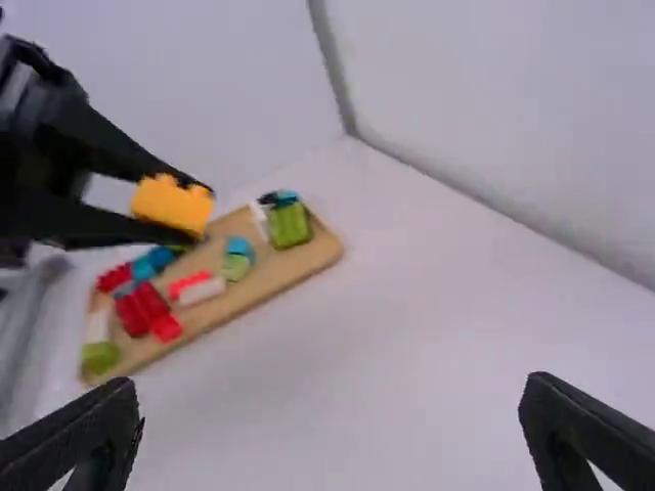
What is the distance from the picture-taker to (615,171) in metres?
0.37

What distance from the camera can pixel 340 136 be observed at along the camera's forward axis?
0.89 m

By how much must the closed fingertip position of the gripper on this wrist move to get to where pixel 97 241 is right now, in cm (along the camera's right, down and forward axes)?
(-12.2, -3.9, 11.5)

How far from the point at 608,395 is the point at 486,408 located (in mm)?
92

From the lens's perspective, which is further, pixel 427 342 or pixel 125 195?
pixel 125 195

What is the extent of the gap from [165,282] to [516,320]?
0.50 m

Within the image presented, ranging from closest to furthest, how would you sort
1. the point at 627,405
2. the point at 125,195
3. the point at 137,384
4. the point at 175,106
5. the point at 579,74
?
1. the point at 627,405
2. the point at 579,74
3. the point at 137,384
4. the point at 175,106
5. the point at 125,195

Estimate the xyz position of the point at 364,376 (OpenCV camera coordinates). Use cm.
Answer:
(3.5, 12.3, 38.9)

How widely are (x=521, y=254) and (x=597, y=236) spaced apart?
3.02 inches

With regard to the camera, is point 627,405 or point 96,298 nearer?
point 627,405

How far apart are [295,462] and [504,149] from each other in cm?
42.2

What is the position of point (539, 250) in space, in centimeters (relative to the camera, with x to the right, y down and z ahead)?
(24.0, 0.0, 45.3)

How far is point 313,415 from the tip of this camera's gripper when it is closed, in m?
0.30

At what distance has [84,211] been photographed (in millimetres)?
177

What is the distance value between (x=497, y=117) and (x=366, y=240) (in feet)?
0.74

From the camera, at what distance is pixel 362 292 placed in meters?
0.48

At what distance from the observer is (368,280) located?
49.7 centimetres

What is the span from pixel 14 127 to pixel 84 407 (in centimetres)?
15.2

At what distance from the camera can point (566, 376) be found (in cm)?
33.1

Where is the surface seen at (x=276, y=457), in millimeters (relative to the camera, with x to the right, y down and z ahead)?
(-46, 183, 351)

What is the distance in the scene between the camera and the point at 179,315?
0.55 m

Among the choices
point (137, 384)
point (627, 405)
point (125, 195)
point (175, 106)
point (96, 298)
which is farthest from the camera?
point (125, 195)

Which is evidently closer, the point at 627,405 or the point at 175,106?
the point at 627,405

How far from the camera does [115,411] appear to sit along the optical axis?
85 millimetres

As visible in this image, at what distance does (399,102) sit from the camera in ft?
2.19

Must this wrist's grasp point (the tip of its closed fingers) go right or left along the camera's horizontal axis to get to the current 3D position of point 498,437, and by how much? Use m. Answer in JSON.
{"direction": "right", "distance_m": 0.132}

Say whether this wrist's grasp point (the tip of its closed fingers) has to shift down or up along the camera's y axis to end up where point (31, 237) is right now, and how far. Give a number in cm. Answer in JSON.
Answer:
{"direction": "up", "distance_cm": 4.0}
